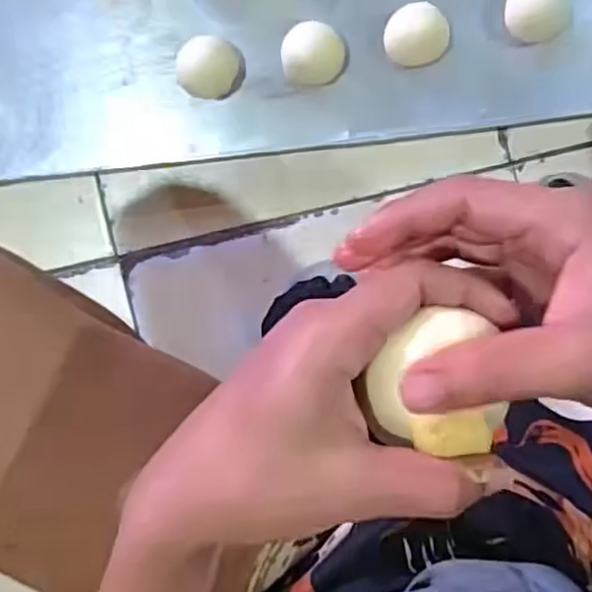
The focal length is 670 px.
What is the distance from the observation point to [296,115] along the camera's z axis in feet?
2.143

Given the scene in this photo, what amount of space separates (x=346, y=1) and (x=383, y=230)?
0.475 metres

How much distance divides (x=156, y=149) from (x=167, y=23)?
0.132m

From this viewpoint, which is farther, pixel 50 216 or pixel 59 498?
pixel 50 216

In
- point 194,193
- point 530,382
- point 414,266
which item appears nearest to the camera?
point 530,382

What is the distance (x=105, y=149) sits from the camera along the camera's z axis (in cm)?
67.0

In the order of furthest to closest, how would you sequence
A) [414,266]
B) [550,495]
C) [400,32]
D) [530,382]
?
1. [400,32]
2. [550,495]
3. [414,266]
4. [530,382]

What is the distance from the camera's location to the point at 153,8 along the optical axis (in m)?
0.669

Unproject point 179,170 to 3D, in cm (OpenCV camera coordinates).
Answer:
(-11.1, -12.1, 64.6)

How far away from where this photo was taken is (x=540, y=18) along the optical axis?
611mm

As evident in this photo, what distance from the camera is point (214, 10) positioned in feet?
2.138

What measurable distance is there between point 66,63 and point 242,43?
184 mm

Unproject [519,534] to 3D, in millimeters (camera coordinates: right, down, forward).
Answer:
(128, 135, 390)

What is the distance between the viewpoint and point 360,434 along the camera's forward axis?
229mm

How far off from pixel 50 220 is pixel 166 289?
0.139 meters

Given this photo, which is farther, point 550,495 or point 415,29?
point 415,29

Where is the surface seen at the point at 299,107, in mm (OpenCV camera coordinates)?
(4, -186, 652)

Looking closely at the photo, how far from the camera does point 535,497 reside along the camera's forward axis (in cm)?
38.6

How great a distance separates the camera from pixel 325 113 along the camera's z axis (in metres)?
0.654

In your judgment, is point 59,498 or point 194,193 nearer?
point 59,498

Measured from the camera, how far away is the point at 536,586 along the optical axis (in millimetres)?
361

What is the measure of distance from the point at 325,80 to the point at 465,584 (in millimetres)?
464

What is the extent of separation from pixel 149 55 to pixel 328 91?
0.185 meters
